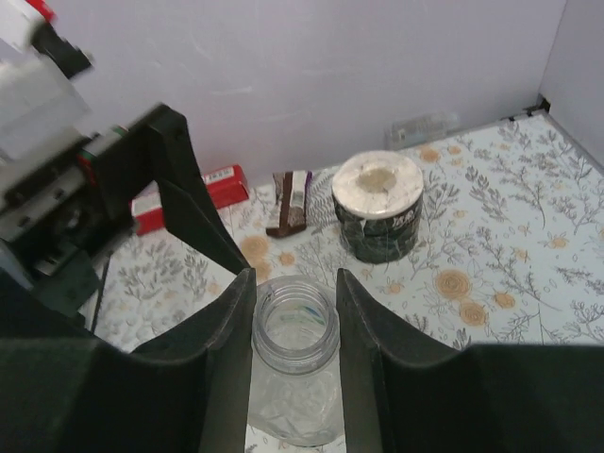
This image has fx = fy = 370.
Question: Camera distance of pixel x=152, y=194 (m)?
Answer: Pixel x=152, y=194 sits 0.578 m from the camera.

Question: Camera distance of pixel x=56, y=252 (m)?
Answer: Pixel x=56, y=252 sits 0.184 m from the camera.

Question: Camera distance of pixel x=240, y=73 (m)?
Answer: Pixel x=240, y=73 sits 0.504 m from the camera.

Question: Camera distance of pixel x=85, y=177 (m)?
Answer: Pixel x=85, y=177 sits 0.189 m from the camera.

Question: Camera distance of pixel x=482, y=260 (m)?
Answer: Pixel x=482, y=260 sits 0.443 m from the camera.

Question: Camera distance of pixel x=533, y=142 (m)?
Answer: Pixel x=533, y=142 sits 0.542 m from the camera.

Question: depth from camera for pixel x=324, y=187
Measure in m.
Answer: From where the picture was taken, pixel x=324, y=187 is about 0.570 m away.

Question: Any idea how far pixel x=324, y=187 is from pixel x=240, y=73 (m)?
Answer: The actual distance between pixel x=324, y=187 and pixel x=240, y=73 is close to 0.201 m.

